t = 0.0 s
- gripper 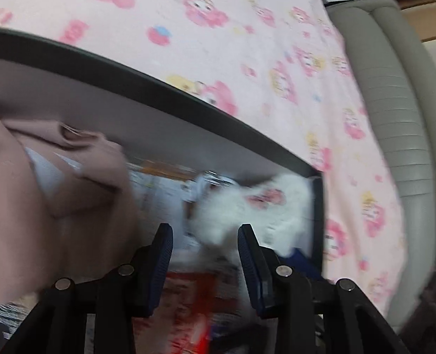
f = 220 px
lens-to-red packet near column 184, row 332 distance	124 mm.
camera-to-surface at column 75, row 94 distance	67 mm.
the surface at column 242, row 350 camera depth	150 mm.
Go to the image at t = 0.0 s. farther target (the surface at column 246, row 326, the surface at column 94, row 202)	The surface at column 246, row 326.
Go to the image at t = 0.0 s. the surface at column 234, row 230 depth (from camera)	127 mm.
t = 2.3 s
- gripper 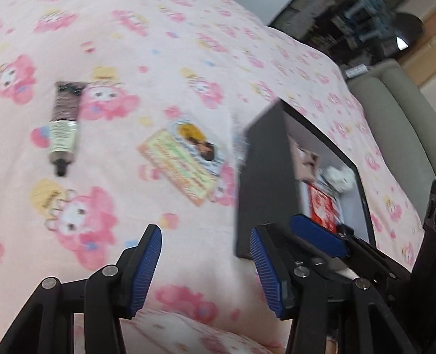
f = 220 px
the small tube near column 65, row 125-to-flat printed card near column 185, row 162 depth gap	83 mm.
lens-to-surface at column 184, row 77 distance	355 mm.
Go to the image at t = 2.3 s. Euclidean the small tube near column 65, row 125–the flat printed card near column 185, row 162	159 mm.
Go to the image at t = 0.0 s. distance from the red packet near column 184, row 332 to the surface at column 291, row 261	94 mm.
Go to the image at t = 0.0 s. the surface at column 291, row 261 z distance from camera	144 mm.
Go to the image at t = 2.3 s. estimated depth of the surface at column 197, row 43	441 mm.
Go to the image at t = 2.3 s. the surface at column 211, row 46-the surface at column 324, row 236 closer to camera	The surface at column 324, row 236.
